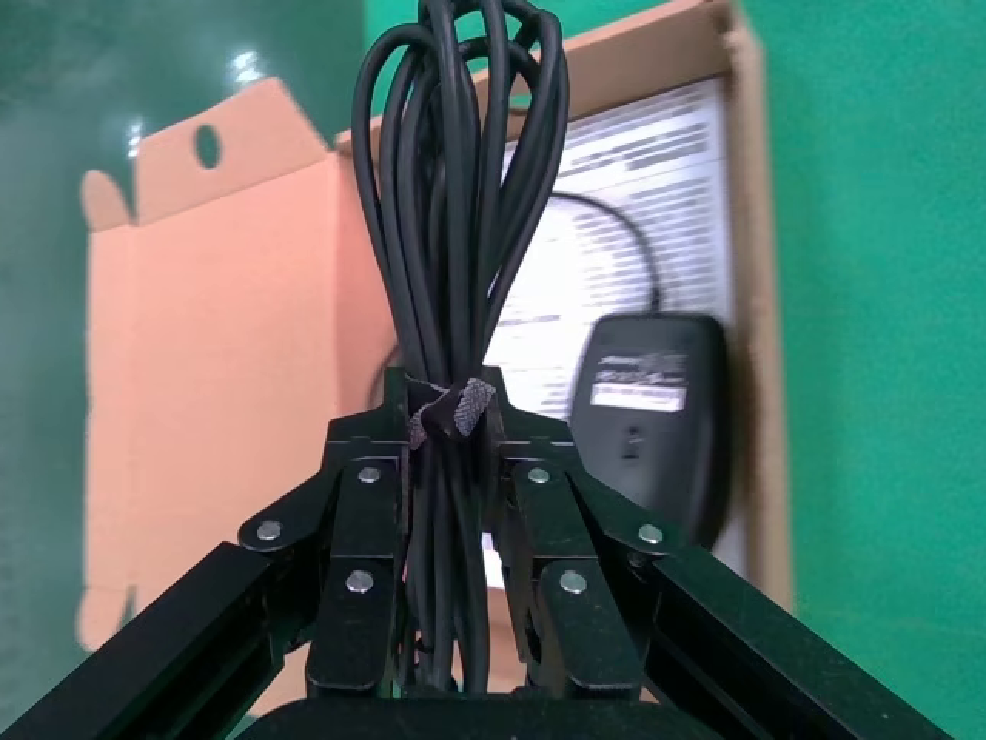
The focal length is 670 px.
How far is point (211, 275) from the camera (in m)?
0.36
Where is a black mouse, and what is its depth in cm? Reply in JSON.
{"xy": [652, 420], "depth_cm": 22.6}
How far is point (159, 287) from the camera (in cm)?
39.0
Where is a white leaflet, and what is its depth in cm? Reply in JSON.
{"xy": [664, 171], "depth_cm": 24.8}
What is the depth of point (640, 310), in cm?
25.4
